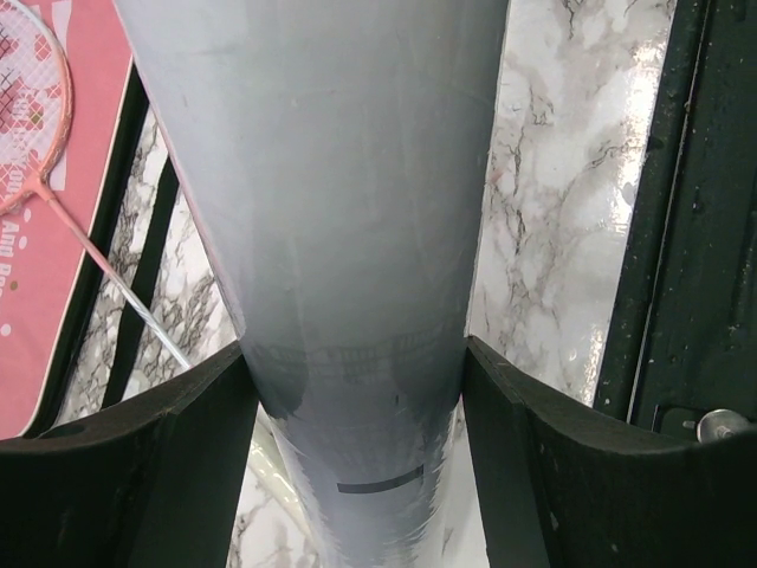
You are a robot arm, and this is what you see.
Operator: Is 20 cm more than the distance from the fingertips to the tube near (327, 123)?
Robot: yes
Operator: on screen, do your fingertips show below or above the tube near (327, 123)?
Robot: below
